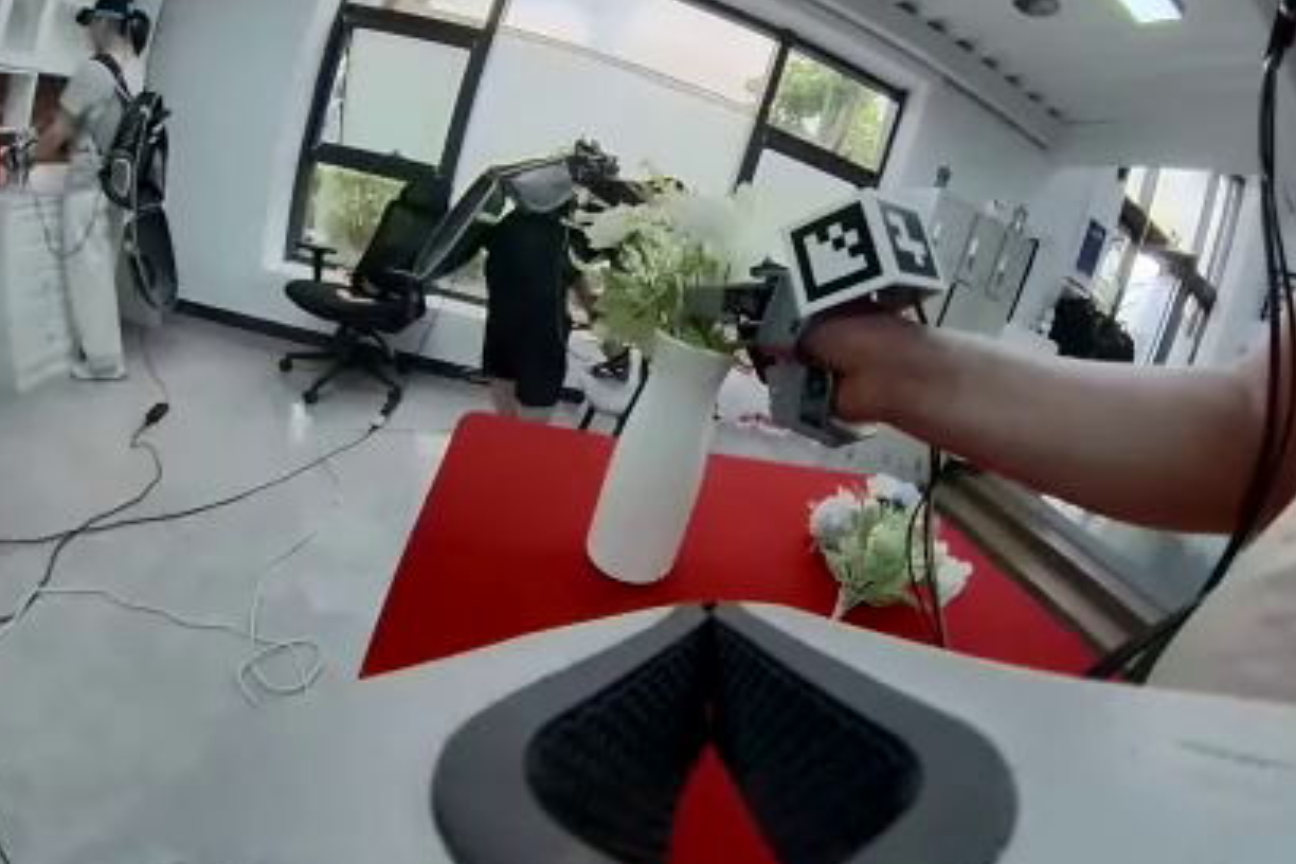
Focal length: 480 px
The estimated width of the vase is 3.2 in.
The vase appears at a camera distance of 16.0 in.
